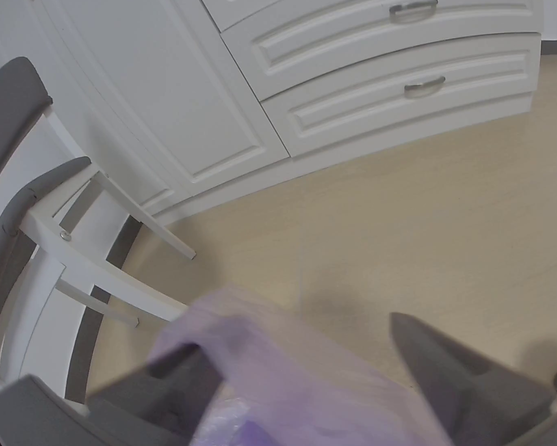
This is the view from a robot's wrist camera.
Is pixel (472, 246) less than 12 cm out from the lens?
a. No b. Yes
a
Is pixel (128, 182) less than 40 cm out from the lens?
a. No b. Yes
a
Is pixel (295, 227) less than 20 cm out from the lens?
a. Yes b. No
b
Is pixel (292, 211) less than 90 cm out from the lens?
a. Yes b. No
a
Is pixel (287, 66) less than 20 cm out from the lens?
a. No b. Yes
a
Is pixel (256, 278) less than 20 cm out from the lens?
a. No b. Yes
a
